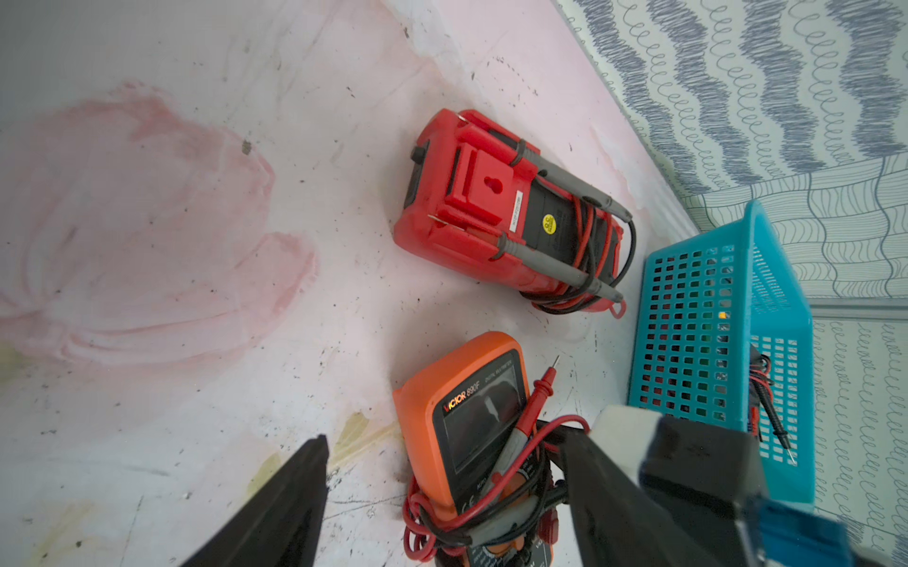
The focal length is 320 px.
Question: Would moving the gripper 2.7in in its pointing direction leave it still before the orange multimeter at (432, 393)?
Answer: No.

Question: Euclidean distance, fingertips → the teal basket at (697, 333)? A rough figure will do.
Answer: That's about 13in.

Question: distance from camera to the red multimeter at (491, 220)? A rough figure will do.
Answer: It's roughly 7in from the lens.

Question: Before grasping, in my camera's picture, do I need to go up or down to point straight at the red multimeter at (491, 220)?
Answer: Should be up.

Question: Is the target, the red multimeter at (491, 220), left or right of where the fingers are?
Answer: For the red multimeter at (491, 220), it's right.

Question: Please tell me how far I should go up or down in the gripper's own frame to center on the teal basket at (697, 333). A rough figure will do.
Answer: Move 4in down.

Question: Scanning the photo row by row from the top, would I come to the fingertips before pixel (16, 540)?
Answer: Yes.

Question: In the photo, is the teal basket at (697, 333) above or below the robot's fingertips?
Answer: In the photo, the teal basket at (697, 333) is above the robot's fingertips.

